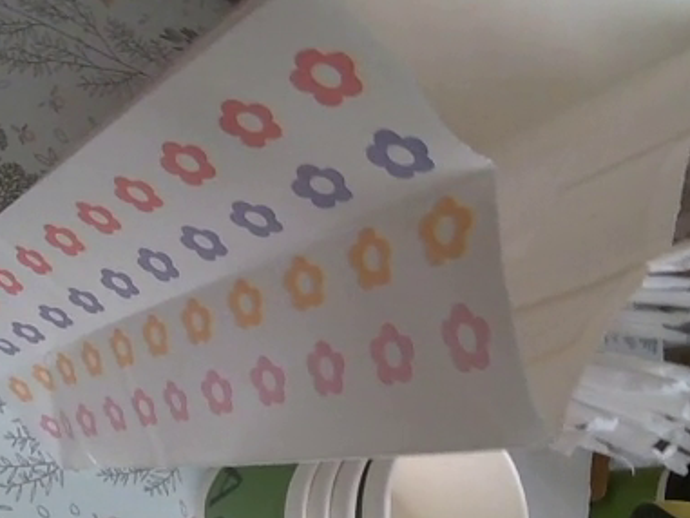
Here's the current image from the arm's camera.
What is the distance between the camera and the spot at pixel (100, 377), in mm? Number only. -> 260
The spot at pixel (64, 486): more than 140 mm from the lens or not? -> yes
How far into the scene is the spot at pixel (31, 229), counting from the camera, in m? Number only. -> 0.214
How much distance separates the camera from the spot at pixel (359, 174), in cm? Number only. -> 15.3
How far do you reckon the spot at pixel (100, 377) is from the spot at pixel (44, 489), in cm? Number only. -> 10.4
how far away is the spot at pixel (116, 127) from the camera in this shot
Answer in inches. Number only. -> 6.4
